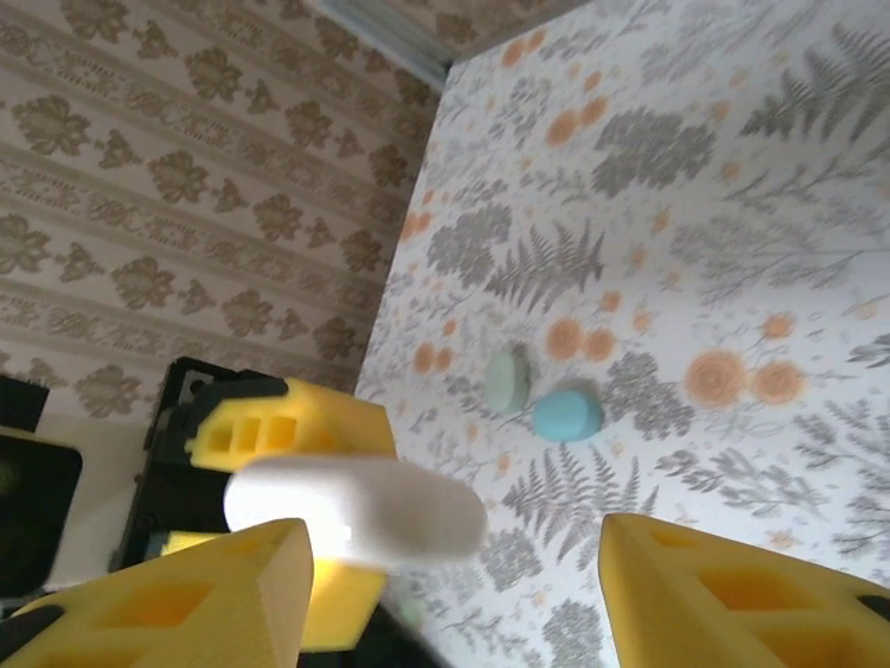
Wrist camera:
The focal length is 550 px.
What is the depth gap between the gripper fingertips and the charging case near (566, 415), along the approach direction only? 30.6cm
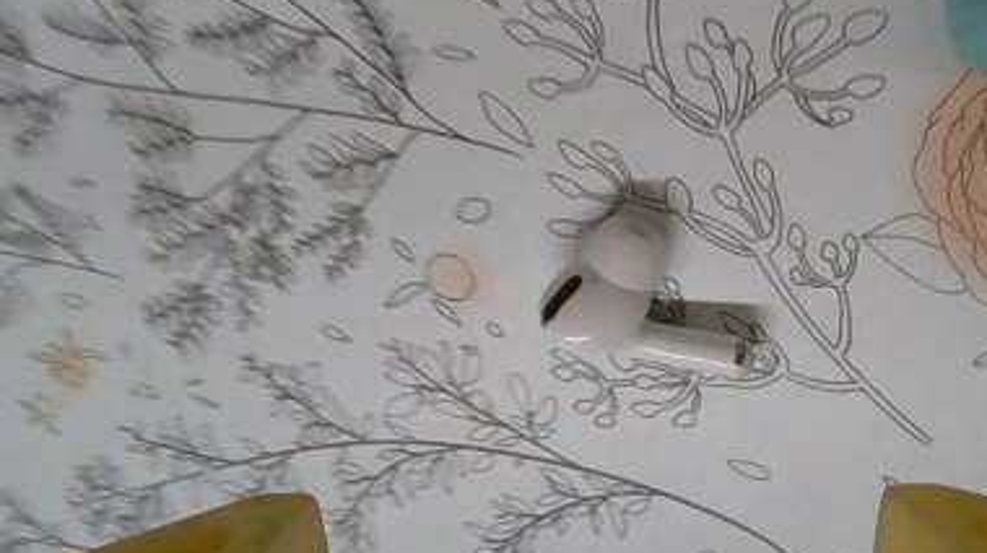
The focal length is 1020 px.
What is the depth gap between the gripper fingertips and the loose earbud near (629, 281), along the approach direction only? 5.9cm
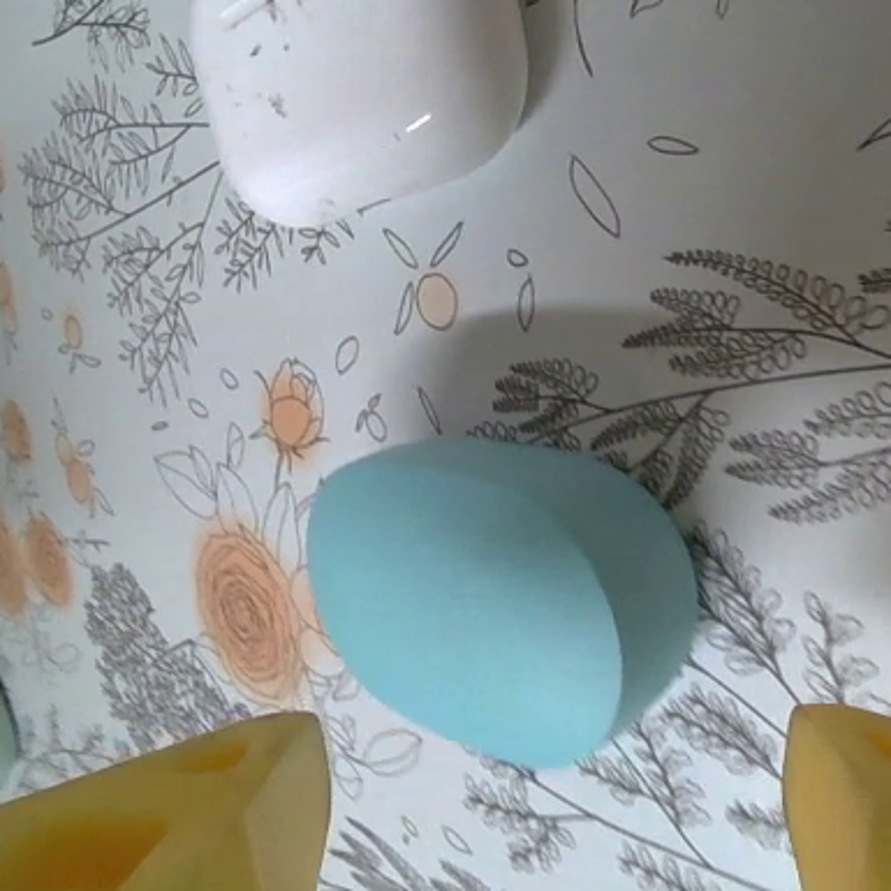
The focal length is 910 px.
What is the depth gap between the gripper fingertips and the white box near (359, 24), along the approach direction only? 5.8cm
